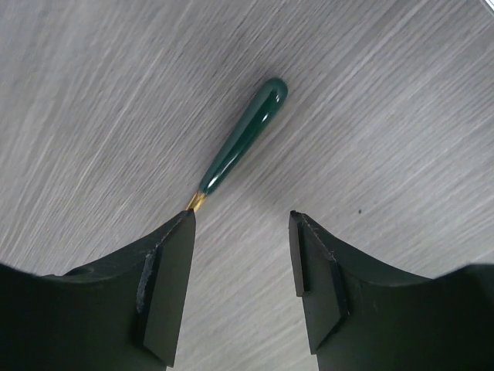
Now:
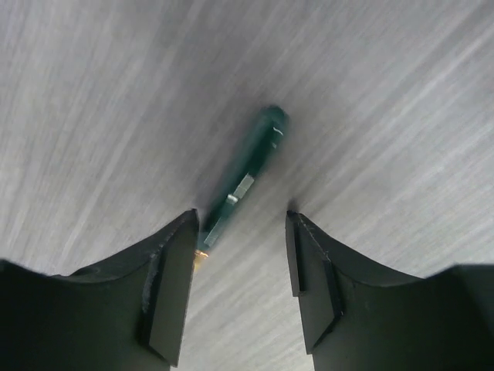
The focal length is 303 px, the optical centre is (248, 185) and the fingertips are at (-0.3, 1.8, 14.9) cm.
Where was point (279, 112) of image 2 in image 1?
[278, 82]
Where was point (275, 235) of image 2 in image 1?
[269, 186]
